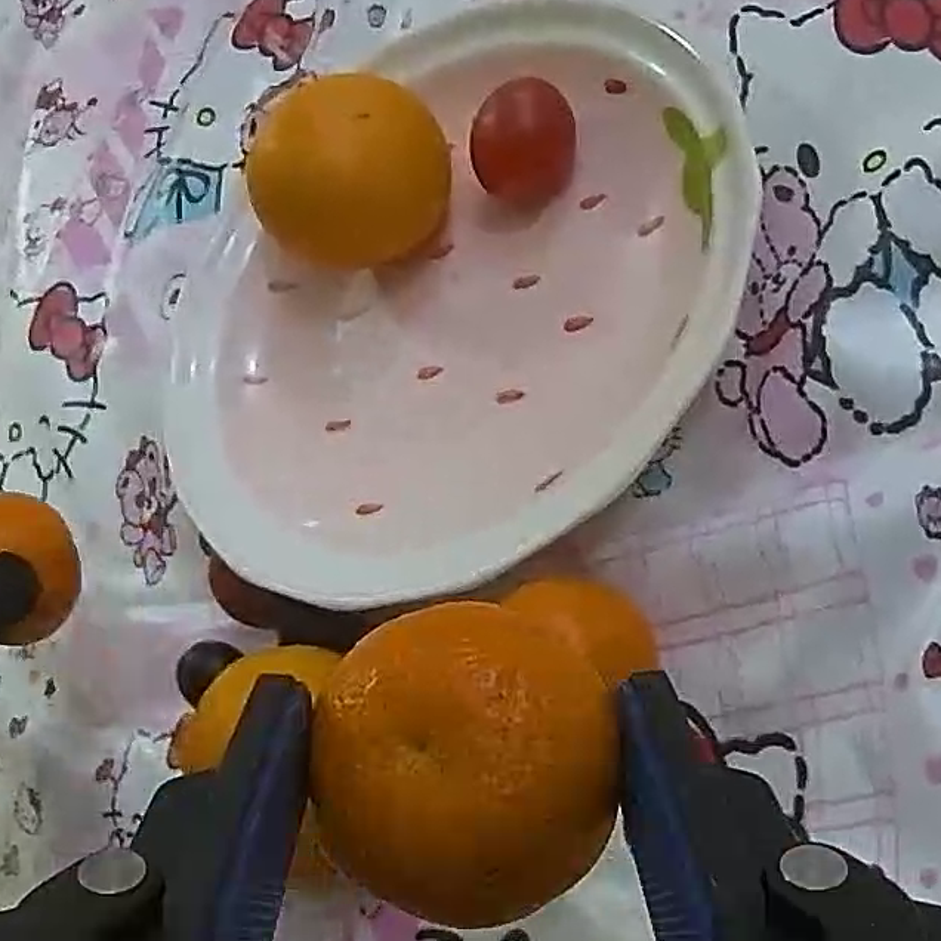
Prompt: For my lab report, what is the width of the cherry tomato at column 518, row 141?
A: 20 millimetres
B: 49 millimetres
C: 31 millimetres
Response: C

